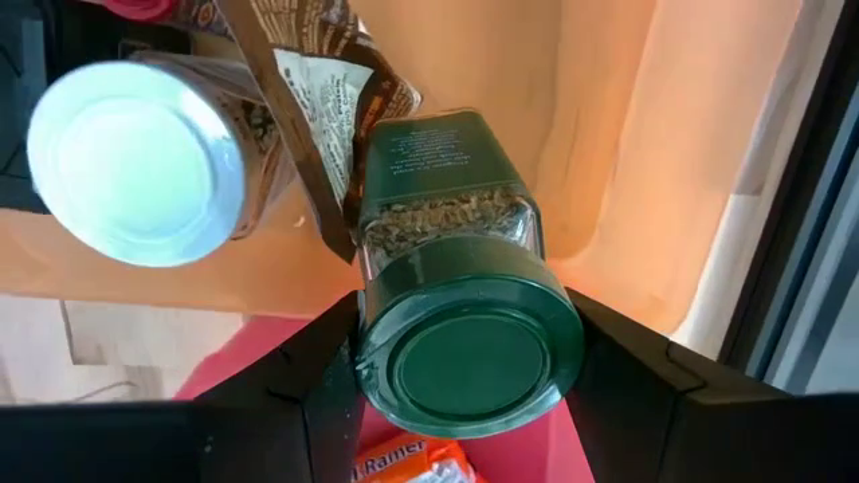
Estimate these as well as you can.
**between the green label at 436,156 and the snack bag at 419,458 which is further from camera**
I think the snack bag.

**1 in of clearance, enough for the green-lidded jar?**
no

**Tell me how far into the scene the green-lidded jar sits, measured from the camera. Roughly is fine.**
Estimated at 3 in.

